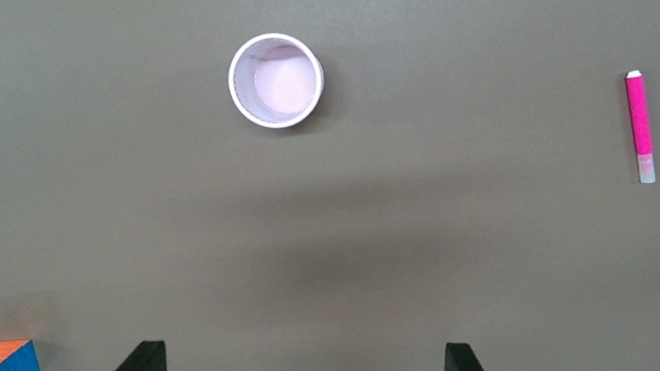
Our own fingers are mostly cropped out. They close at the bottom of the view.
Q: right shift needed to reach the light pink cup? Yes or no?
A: No.
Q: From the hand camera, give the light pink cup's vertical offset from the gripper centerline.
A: A correction of 0.14 meters up.
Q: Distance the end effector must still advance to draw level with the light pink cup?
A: Looks like 0.39 meters.
